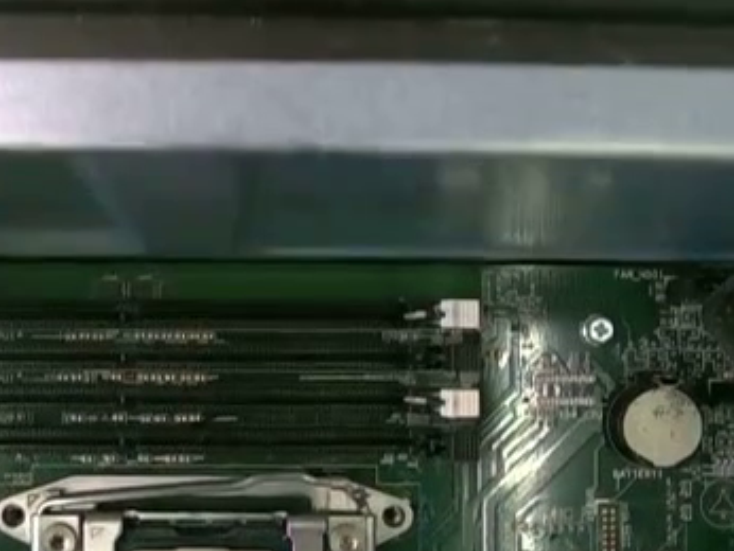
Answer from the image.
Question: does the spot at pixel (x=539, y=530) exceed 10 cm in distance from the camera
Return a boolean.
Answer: True

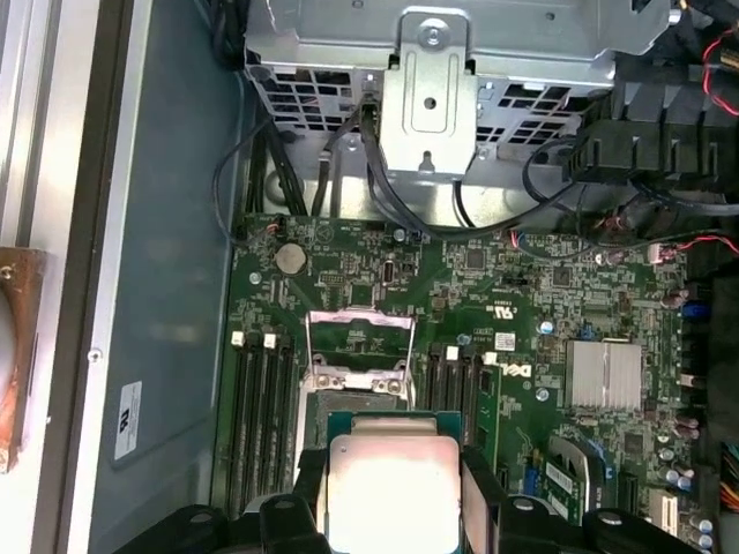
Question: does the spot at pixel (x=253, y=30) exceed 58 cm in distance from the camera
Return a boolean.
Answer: False

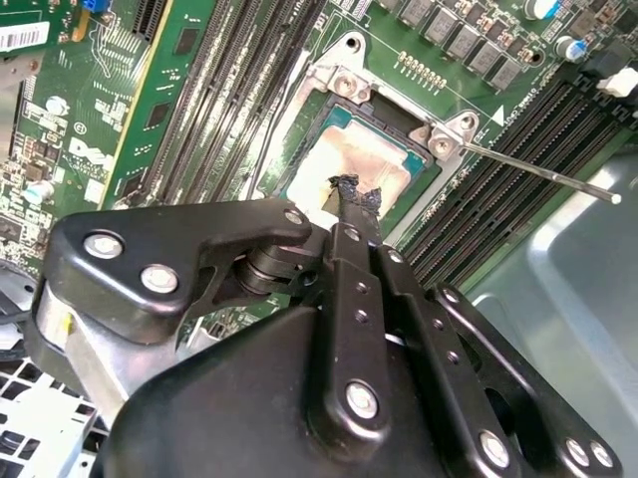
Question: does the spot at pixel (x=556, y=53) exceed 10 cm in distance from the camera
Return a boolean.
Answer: True

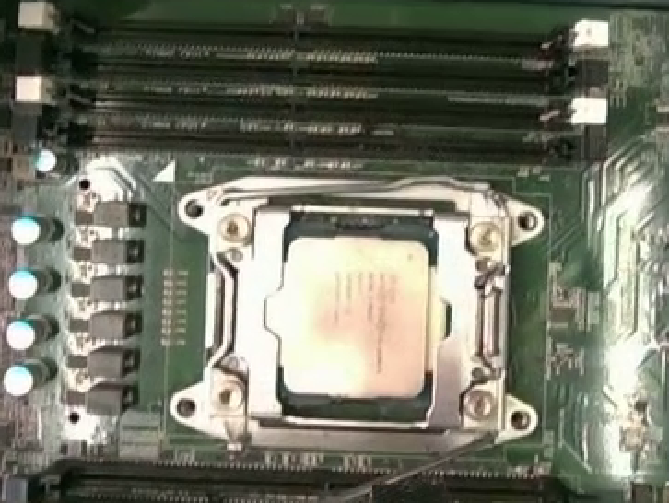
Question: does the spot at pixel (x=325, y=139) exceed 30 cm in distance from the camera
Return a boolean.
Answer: False

